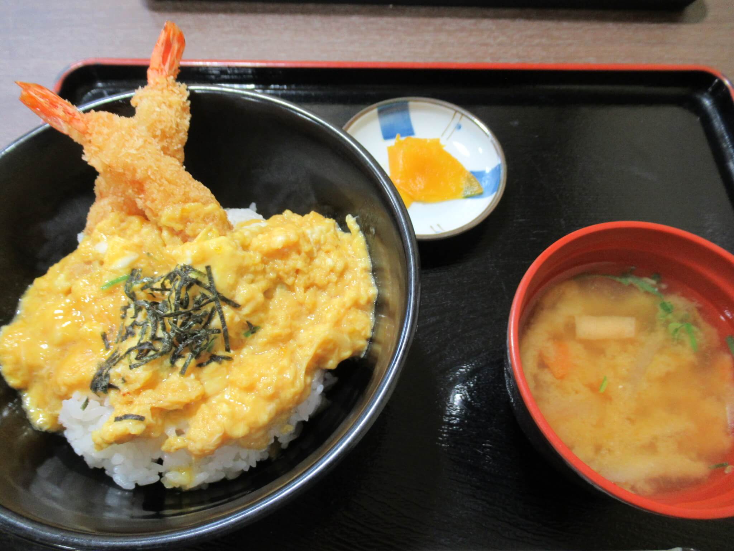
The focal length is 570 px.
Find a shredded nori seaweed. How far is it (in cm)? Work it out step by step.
Pixel: (167, 322)
Opposite edges: (89, 385), (217, 291)
Size in pixels = sqrt((217 - 89)**2 + (385 - 291)**2) = 159 px
Real size ~ 6.2 cm
Depth = focal length * real size / size in pixels = 570 * 6.2 / 159 = 22.2 cm
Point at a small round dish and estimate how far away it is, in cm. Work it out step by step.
Pixel: (454, 142)
Opposite edges: (379, 102), (491, 211)
Size in pixels = sqrt((491 - 379)**2 + (211 - 102)**2) = 156 px
Real size ~ 9.4 cm
Depth = focal length * real size / size in pixels = 570 * 9.4 / 156 = 34.3 cm
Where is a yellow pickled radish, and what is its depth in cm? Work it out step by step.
Pixel: (429, 172)
Opposite edges: (387, 154), (479, 194)
Size in pixels = sqrt((479 - 387)**2 + (194 - 154)**2) = 100 px
Real size ~ 5.9 cm
Depth = focal length * real size / size in pixels = 570 * 5.9 / 100 = 33.6 cm
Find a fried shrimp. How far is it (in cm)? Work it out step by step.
Pixel: (133, 164)
Opposite edges: (18, 82), (225, 232)
Size in pixels = sqrt((225 - 18)**2 + (232 - 82)**2) = 256 px
Real size ~ 11.0 cm
Depth = focal length * real size / size in pixels = 570 * 11.0 / 256 = 24.5 cm
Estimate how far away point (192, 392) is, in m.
0.212
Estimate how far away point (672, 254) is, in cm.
26.6
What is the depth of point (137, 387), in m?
0.213
